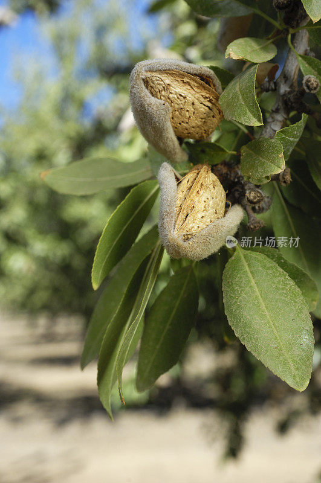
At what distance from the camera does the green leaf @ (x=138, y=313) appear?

22.8 cm

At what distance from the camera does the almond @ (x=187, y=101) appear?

24.1 cm

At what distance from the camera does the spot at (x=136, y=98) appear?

23.5 cm

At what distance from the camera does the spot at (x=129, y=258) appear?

28.7 cm

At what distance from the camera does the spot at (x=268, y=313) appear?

23.1 cm

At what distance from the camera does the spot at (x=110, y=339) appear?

25.5 cm

